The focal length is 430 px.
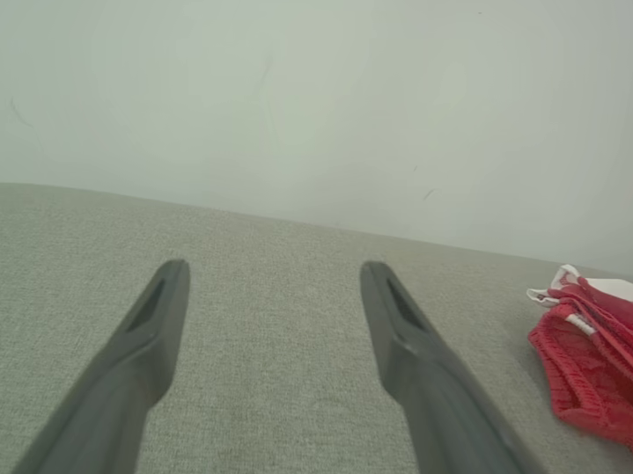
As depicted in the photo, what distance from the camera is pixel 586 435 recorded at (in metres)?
0.268

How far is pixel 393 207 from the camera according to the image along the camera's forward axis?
0.674 meters

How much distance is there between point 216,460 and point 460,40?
1.896 feet

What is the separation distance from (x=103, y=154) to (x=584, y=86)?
67.5 centimetres

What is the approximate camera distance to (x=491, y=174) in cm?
67.0

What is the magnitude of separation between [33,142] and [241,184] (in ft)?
0.987

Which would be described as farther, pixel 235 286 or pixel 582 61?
pixel 582 61

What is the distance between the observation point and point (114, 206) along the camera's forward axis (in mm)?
405

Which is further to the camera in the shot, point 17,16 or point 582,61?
point 582,61

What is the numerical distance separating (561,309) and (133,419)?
0.301 m

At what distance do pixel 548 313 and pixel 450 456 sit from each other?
0.886ft

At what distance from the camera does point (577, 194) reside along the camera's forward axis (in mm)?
705

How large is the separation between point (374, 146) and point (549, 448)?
455 millimetres

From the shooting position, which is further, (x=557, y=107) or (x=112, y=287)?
(x=557, y=107)

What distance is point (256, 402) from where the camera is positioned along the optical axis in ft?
0.747

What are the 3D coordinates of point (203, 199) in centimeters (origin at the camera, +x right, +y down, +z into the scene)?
(-16.8, -5.8, 62.5)

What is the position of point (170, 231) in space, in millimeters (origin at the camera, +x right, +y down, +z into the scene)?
(-132, -5, 373)

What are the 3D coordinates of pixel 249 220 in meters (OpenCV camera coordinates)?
(-0.069, -0.018, 0.435)

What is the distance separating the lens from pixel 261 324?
0.283 m

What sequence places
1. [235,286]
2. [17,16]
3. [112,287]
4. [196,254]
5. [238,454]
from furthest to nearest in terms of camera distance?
[17,16] → [196,254] → [235,286] → [112,287] → [238,454]

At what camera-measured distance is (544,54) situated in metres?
0.605

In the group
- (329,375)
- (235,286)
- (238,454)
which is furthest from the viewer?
(235,286)

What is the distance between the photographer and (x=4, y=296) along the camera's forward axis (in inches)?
9.95
